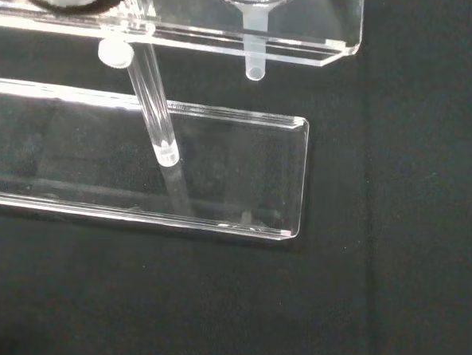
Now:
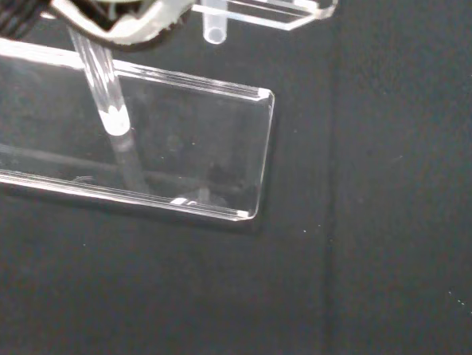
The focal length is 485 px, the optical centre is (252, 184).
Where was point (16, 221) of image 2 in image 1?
[82, 247]
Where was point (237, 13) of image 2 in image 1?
[275, 54]
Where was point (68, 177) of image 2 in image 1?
[127, 206]
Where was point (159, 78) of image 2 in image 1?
[203, 113]
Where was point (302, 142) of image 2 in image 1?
[338, 164]
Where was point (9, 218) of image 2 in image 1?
[76, 245]
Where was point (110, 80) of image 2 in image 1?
[163, 117]
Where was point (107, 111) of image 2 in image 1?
[159, 145]
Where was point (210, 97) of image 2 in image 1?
[250, 128]
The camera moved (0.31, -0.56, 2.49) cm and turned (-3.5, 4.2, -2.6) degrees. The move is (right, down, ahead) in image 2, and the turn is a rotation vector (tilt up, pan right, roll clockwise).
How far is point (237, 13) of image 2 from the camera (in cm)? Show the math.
Match in image 1: (275, 54)
Lens distortion: small
With the camera's turn undone = (275, 54) rotated by (3.5, -4.2, 2.6) degrees = (246, 22)
Parallax in x = 246 - 237 = 9 px, too small to triangulate
Depth by eye ≈ 15.0 cm
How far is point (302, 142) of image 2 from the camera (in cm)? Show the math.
Match in image 1: (338, 164)
Lens distortion: small
With the camera's turn undone = (338, 164) rotated by (3.5, -4.2, 2.6) degrees = (303, 138)
Parallax in y = 138 - 142 = -4 px, too small to triangulate
Depth by eye ≈ 34.0 cm
